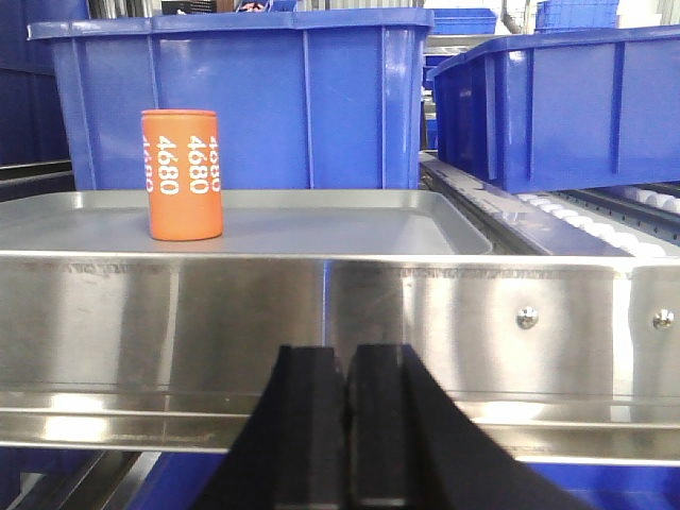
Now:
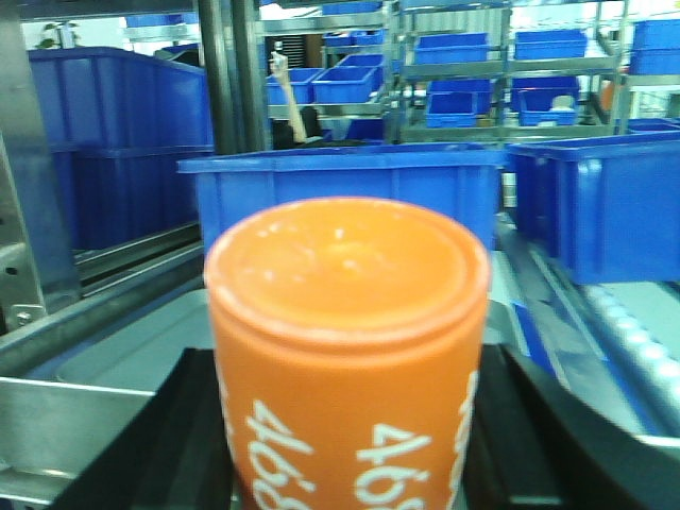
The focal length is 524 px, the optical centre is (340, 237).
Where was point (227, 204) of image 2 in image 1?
[95, 82]
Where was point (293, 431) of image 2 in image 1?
moved
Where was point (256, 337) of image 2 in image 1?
moved
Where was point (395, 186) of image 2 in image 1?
[306, 56]
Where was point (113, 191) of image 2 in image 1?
out of view
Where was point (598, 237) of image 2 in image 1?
[528, 136]
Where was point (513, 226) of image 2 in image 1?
[435, 155]
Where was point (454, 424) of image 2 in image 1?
moved
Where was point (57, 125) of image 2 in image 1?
out of view
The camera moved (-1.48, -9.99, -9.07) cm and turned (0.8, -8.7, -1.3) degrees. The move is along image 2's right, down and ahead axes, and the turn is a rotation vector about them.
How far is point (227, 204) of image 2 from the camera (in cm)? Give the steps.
In image 1: (95, 82)
Lens distortion: small
With the camera's turn undone = (95, 82) rotated by (-0.8, 8.7, 1.3) degrees = (190, 94)
Disparity in y = 94 - 204 = -110 px
Pixels from centre = 94 - 237 = -143 px
Depth = (focal length * move down - pixels from centre * move ahead) / disparity = (524 * (-9.99) - (-143) * (-9.07)) / (-110) = (-5234.76 - 1297.01) / (-110) = -6531.77 / (-110) = 59.4 cm
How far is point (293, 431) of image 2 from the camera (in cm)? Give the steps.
In image 1: it moved, so can't triangulate
Depth: about 7.6 cm
